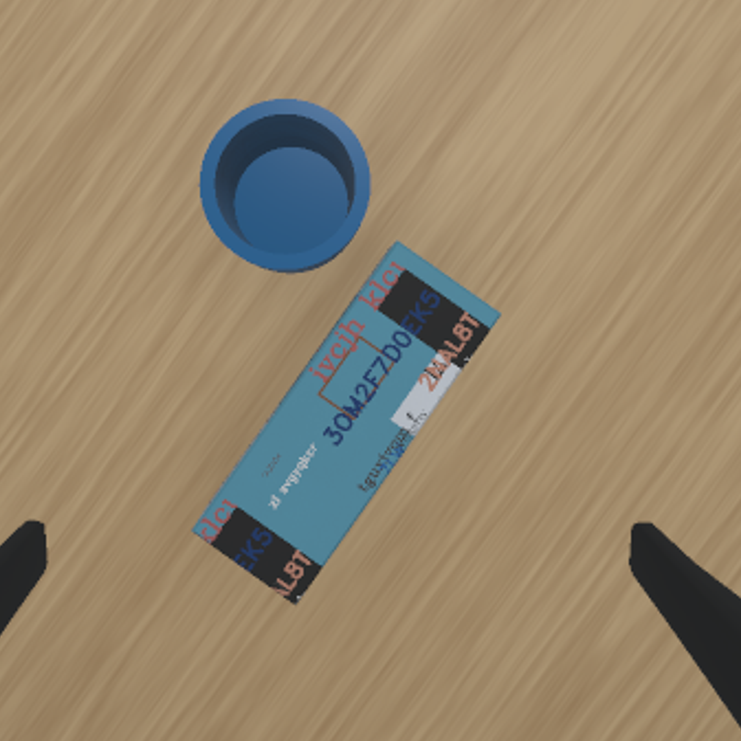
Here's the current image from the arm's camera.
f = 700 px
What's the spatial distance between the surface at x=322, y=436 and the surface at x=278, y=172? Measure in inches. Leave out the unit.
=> 3.3
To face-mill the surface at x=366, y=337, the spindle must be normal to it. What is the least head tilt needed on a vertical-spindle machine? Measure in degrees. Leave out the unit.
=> 0
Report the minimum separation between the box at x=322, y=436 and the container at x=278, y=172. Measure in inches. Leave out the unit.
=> 0.4
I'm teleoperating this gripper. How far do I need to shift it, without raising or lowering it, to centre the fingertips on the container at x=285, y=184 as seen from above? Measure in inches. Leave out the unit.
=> 3.0
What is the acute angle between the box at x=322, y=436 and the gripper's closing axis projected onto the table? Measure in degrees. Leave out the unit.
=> 54
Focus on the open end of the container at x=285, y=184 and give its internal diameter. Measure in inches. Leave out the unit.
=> 1.5
